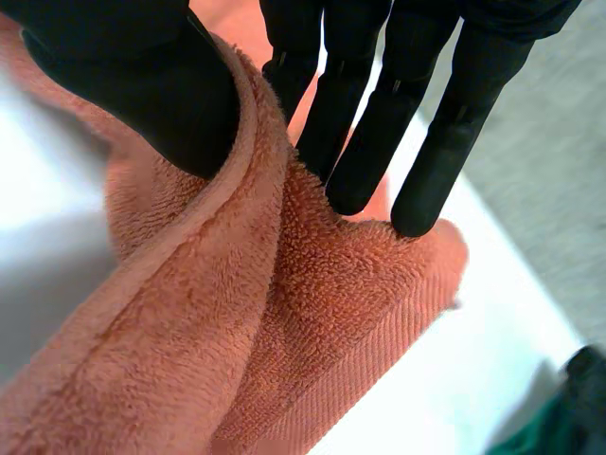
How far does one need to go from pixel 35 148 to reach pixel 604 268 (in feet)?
2.06

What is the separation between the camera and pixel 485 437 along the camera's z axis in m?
0.25

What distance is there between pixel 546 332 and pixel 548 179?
20.9 cm

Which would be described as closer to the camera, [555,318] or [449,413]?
[449,413]

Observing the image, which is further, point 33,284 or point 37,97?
point 37,97

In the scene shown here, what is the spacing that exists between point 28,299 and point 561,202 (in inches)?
23.46

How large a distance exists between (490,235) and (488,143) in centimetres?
14.5

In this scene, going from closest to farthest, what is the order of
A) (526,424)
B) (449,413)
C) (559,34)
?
(449,413), (526,424), (559,34)

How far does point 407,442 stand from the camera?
0.662 feet

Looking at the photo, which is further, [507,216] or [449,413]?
[507,216]

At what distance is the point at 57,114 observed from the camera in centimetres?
16.8

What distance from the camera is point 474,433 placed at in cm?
24.3

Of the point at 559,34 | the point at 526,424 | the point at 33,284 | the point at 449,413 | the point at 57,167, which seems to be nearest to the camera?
the point at 33,284

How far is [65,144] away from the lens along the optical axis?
164 mm

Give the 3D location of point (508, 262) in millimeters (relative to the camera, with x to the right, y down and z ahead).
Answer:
(278, 50, 492)

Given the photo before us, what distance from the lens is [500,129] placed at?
1.757 ft

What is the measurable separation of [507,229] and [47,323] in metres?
0.59

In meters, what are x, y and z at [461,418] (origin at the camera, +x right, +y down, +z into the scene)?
(0.106, 0.127, 0.242)

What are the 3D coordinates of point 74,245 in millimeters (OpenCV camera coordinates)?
(-88, 8, 144)

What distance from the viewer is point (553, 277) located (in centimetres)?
53.3

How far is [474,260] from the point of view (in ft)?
1.34

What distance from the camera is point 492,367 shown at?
305mm

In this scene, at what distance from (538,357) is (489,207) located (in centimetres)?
25.0
